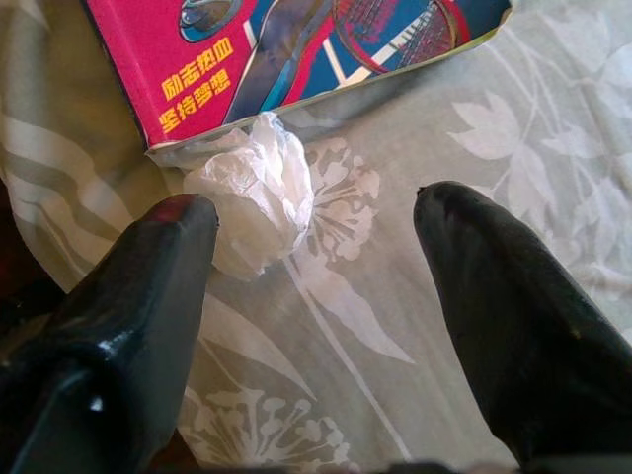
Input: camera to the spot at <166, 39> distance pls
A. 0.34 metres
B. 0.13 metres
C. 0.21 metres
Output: B
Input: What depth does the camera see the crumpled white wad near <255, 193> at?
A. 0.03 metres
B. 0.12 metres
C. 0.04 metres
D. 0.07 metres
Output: B
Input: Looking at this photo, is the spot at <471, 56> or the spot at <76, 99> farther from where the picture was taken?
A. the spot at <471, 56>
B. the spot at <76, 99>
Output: A
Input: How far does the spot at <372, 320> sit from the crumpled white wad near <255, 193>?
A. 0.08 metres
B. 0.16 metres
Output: A
